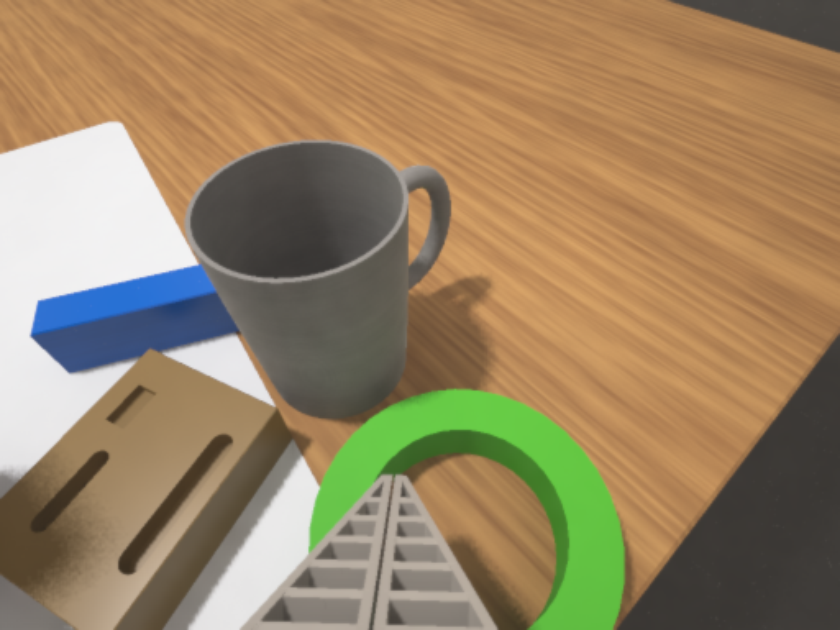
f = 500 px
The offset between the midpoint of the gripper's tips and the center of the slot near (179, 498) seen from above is 0.082 m.
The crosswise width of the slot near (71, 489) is 0.008 m.
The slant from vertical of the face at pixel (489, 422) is 90°.
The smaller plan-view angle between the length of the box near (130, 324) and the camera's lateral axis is 18°.
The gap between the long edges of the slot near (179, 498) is 0.010 m.
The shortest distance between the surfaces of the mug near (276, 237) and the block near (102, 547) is 0.011 m.
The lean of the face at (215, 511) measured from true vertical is 0°.
